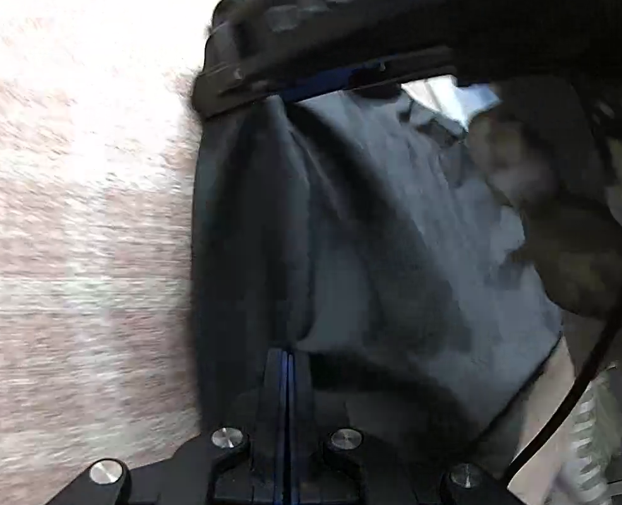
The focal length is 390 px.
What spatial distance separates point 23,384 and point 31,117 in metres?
0.084

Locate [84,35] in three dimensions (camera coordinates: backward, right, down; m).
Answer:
(-0.122, -0.092, -0.092)

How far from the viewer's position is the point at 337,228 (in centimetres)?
15.5

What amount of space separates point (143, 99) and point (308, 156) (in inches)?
2.83

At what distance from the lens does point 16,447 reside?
0.209ft

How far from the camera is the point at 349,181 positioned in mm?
168

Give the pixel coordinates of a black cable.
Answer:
(605, 340)

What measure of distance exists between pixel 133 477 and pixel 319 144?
146 mm

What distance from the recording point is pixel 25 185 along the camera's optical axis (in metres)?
0.089

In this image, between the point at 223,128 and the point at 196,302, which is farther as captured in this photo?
the point at 223,128

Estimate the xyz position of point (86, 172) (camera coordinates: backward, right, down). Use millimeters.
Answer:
(-106, -70, -26)

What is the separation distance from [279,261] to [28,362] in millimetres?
86

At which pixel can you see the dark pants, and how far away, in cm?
(382, 247), 16.4 cm

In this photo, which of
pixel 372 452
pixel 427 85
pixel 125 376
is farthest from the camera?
pixel 427 85

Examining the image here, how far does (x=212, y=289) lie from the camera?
0.395 ft

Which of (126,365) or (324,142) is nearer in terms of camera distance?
(126,365)

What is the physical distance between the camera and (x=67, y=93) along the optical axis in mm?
109

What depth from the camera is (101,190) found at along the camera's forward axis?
0.107 meters

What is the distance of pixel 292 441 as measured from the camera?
3.08 inches
